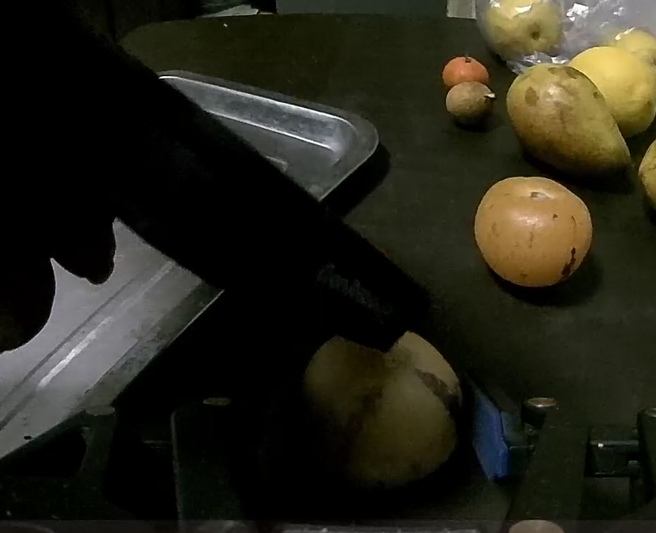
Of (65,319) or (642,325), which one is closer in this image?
(642,325)

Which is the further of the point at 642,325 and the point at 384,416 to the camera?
the point at 642,325

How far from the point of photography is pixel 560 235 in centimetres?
18.0

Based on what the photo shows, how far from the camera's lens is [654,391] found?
168 mm

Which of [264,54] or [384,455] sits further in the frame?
[264,54]

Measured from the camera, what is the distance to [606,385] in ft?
0.569

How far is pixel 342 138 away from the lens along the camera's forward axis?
28.2cm

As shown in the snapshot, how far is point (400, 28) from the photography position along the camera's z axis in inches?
16.78

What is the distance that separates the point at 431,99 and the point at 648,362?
0.220 m

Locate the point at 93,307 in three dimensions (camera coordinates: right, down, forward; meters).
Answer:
(-0.104, 0.018, 0.222)

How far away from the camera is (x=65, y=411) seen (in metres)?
0.183

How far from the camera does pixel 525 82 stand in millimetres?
252

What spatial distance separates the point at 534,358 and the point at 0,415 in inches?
8.32

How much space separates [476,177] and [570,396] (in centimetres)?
13.3

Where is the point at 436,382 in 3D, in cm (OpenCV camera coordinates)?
(2.8, 3.1, 13.8)

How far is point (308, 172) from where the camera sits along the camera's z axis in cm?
27.6

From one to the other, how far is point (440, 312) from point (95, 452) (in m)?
0.154

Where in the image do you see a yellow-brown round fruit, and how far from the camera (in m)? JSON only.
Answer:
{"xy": [385, 403], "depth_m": 0.133}

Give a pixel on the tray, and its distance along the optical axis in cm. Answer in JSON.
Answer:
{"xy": [295, 130], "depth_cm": 30.1}
